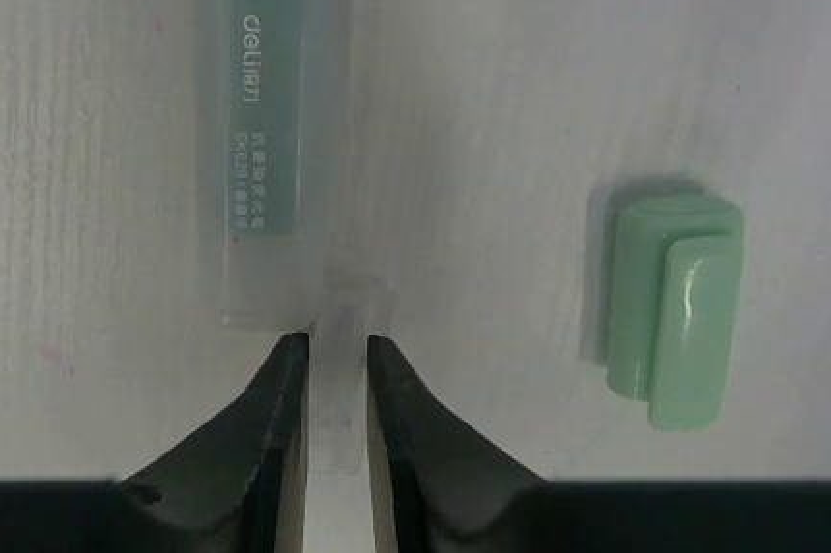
- In the picture, would the green cap near [679, 242] be moved right or left to get to the green pen near [271, 55]?
- left
- To head to the green cap near [679, 242], should the green pen near [271, 55] move down or up in the image?
- down
